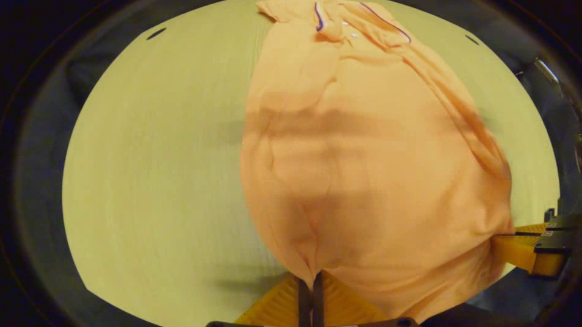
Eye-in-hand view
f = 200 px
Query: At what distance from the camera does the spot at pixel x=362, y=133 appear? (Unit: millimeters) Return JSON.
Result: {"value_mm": 140}
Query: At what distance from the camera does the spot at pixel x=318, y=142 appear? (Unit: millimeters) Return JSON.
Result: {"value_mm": 140}
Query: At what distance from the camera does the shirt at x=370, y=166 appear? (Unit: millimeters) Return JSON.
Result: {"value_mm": 135}
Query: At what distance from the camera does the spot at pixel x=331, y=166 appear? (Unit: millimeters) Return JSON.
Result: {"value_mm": 136}
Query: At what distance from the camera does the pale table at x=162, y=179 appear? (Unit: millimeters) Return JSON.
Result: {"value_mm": 154}
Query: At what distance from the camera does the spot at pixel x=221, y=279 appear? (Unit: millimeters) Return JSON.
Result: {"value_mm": 136}
